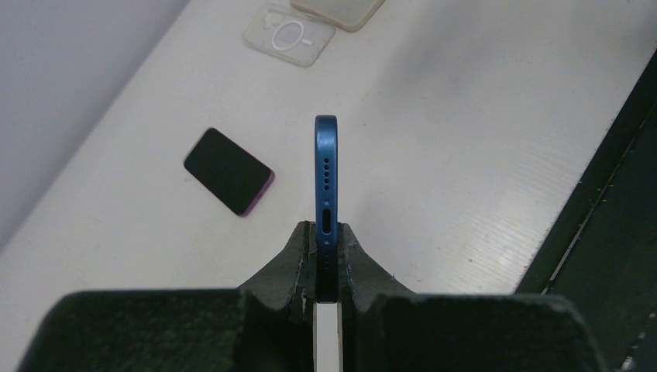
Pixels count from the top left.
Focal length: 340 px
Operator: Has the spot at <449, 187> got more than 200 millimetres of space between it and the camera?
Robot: Yes
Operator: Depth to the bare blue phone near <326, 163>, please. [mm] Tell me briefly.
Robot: Depth: 106 millimetres.
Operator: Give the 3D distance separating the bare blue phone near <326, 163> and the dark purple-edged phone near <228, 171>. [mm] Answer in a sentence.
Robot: I get 357 millimetres.
